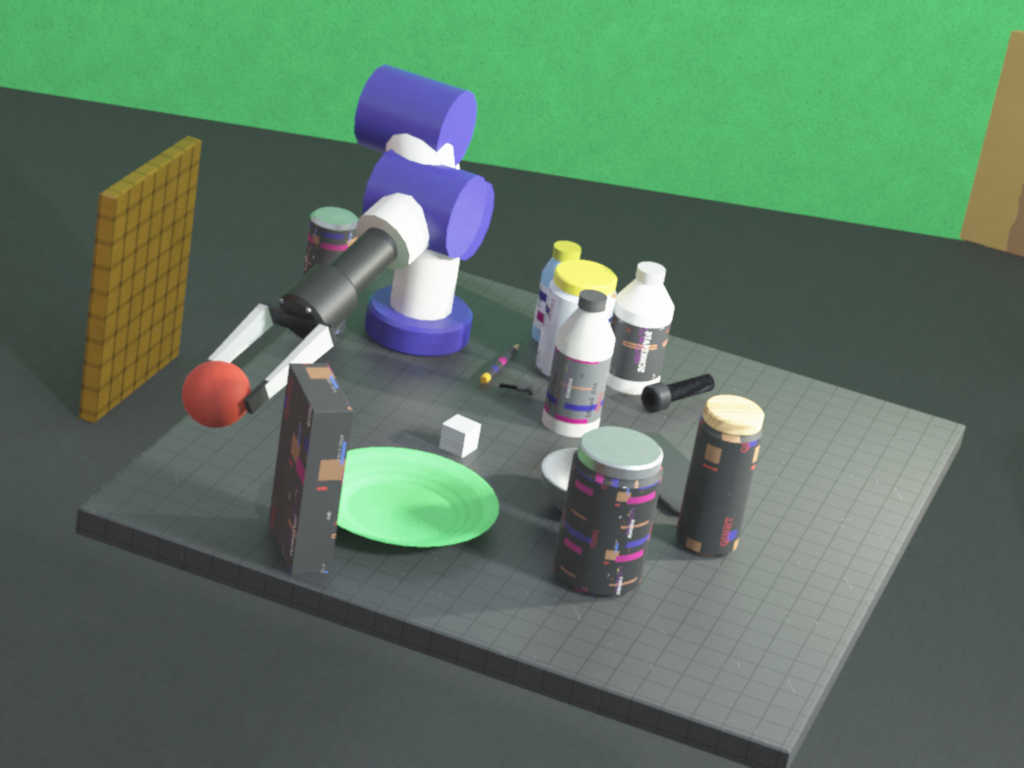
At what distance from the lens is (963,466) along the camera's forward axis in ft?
16.142

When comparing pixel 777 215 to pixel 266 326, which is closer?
pixel 266 326

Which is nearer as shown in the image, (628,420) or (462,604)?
(462,604)

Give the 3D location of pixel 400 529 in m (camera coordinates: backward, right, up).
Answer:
(-2.585, -0.107, -0.140)

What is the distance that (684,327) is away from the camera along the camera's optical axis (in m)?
5.260

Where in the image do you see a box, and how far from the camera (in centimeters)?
(310, 467), 243.9 centimeters

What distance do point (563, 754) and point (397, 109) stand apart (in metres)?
1.459

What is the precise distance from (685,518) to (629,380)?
0.318m

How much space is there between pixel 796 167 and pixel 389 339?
3.014 meters

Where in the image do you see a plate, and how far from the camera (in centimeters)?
(413, 498), 264.1 centimeters

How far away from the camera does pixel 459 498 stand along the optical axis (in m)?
2.645

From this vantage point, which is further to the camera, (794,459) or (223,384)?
(794,459)

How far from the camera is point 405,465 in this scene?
2.677 meters

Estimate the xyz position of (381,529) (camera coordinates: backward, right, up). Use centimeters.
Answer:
(-257.9, -12.5, -13.9)

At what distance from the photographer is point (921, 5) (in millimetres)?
5628

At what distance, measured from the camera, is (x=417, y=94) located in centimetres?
273.0

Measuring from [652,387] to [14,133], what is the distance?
300.9 centimetres

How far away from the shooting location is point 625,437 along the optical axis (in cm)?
252.3

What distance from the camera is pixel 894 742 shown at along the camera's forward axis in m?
4.082
